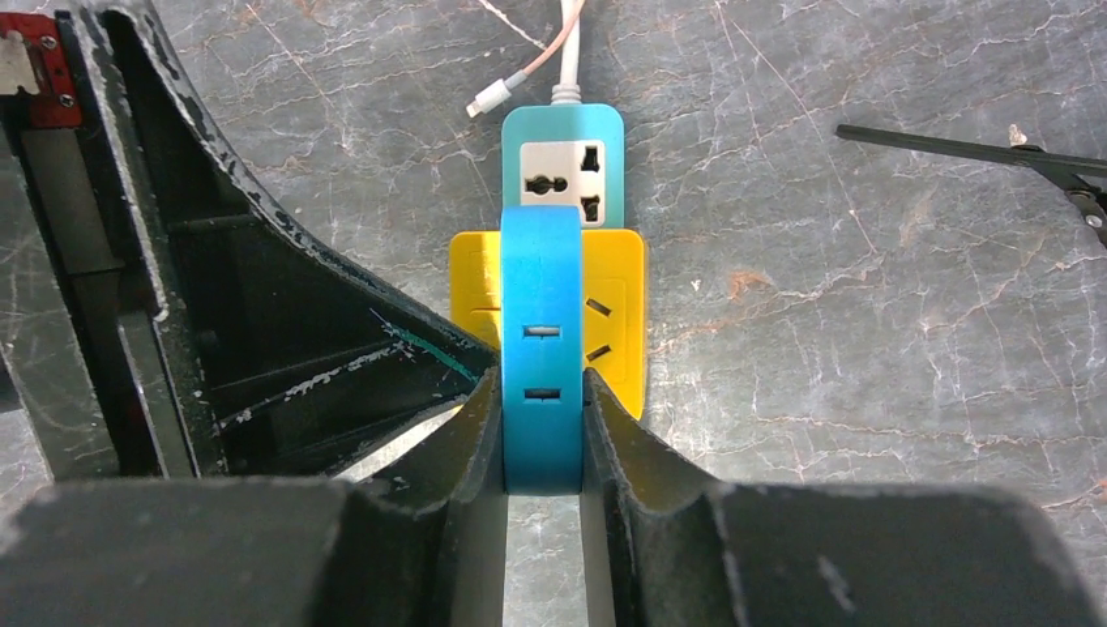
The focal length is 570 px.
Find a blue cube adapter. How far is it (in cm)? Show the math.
Pixel: (539, 229)
Edge pixels: (541, 207), (541, 494)
Span in pixels = 494 − 207 = 287 px
True span ≈ 6.0 cm
Distance = focal length × true span / span in pixels = 570 × 6.0 / 287 = 11.9 cm
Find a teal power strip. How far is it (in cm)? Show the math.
Pixel: (563, 127)
Edge pixels: (503, 165), (623, 165)
Span in pixels = 623 − 503 = 120 px
True span ≈ 4.8 cm
Distance = focal length × true span / span in pixels = 570 × 4.8 / 120 = 22.8 cm
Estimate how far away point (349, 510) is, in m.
0.037
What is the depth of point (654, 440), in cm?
9.5
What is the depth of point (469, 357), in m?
0.160
